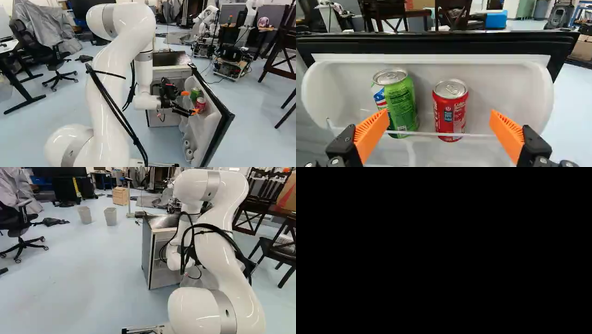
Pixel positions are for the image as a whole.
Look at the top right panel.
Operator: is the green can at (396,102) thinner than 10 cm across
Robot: yes
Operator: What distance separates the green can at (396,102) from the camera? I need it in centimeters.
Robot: 19.0
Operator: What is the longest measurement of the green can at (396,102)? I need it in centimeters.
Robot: 10.3
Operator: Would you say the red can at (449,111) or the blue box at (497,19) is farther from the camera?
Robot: blue box
